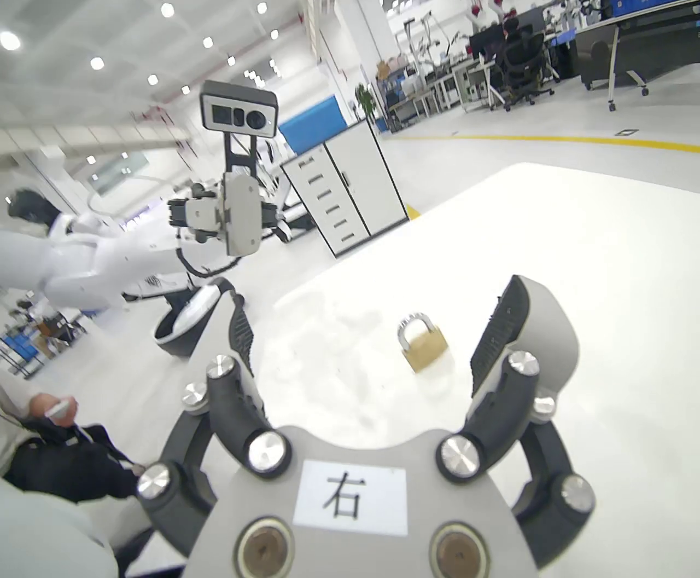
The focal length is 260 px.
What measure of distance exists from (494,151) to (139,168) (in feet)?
20.39

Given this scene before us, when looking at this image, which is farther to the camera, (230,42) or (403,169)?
(230,42)

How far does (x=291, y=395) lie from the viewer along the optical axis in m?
0.33

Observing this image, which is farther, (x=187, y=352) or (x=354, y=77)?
(x=354, y=77)

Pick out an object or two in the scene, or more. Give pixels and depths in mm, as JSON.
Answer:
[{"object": "white table", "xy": [573, 229], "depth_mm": 312}, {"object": "brass padlock", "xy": [423, 345], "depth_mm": 257}]

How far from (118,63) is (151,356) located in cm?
475.1

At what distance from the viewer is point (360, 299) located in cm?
42.1

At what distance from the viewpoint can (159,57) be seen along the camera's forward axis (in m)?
4.14

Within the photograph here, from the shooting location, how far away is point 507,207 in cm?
42.0

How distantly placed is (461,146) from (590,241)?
12.576 ft

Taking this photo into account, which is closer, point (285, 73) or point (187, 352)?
point (187, 352)

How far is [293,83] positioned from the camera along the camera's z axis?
5374 mm

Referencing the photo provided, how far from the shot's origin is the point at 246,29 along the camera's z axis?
186.43 inches

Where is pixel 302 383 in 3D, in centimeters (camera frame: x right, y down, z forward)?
(-7.1, 14.0, 33.6)

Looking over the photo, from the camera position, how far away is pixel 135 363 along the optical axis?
8.105 ft

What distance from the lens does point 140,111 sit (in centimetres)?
507.4

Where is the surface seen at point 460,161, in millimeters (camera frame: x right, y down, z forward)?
(1214, -1337, 3105)

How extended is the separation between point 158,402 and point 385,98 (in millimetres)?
6176
